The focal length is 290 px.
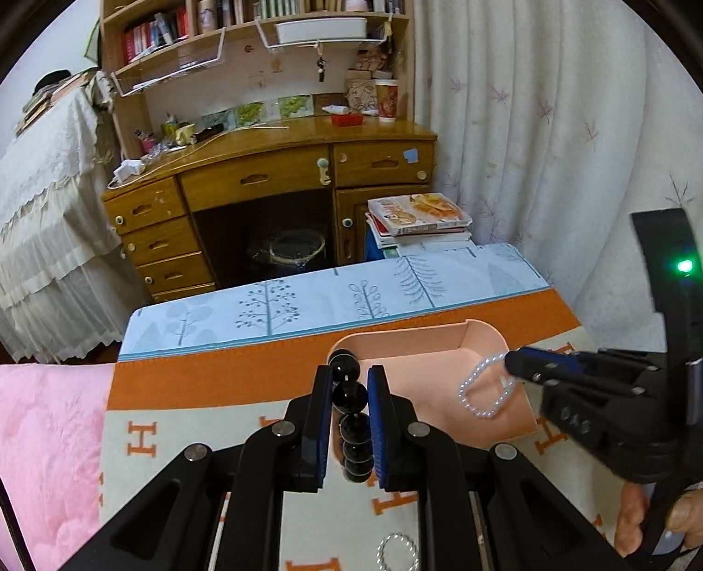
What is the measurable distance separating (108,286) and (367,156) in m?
1.081

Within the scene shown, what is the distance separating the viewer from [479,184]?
2.459ft

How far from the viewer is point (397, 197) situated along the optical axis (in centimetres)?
79.9

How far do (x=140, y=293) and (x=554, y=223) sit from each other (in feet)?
4.775

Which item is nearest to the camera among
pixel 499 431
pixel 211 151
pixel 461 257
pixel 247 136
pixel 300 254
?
pixel 499 431

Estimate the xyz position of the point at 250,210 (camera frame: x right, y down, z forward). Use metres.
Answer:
(-0.444, -0.336, 1.176)

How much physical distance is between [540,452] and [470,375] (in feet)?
0.394

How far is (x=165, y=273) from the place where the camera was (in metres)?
0.953

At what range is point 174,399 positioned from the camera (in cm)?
26.1

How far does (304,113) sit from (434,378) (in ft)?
4.206

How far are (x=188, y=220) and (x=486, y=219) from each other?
37.58 inches

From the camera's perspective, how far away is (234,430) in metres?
0.240

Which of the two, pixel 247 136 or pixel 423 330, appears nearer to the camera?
pixel 423 330

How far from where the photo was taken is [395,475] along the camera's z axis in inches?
2.43

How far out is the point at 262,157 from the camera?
2.529 feet

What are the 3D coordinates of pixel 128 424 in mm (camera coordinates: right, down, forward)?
(-264, 160, 228)

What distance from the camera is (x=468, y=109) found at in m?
0.646

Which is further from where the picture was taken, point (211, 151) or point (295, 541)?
point (211, 151)

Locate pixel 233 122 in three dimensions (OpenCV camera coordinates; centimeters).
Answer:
(-53.9, -77.0, 109.0)

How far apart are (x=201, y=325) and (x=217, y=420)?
5.65 inches

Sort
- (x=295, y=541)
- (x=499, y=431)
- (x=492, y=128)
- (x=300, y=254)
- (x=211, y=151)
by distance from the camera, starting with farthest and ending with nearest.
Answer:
1. (x=300, y=254)
2. (x=211, y=151)
3. (x=492, y=128)
4. (x=499, y=431)
5. (x=295, y=541)

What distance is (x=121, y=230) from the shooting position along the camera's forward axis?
0.781m

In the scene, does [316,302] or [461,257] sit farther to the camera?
[461,257]
